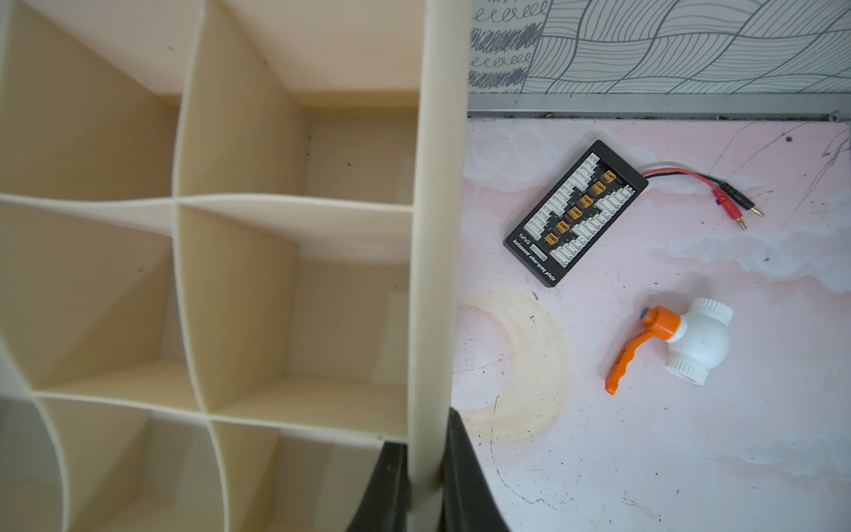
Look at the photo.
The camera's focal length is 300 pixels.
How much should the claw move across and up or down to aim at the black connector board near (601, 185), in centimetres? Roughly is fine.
19 to the right, then 1 up

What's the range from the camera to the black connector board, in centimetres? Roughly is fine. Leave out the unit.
31

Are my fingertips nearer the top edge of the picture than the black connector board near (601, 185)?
no

